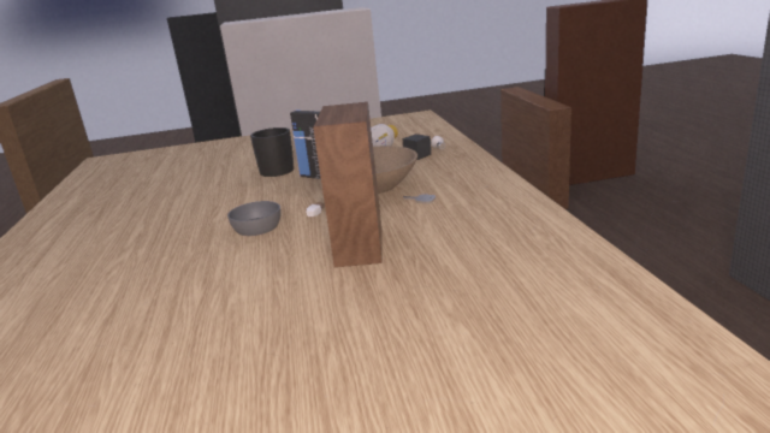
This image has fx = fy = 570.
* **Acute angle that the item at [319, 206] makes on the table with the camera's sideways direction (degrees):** 68
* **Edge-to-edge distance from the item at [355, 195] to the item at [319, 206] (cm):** 6.8
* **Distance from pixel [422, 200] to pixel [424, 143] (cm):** 22.4
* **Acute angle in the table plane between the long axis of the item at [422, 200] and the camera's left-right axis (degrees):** 25
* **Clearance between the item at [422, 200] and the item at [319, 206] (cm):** 11.9
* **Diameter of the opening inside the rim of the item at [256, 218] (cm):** 7.0
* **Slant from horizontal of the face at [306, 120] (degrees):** 90
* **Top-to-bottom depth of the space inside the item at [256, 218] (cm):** 2.3
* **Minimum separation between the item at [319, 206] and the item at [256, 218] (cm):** 3.7
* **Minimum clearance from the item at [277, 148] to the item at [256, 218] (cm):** 19.0
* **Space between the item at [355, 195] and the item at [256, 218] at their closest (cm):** 9.1
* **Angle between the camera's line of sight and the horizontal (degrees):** 23
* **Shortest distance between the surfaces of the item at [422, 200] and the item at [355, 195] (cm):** 9.3
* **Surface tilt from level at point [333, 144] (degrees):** 90
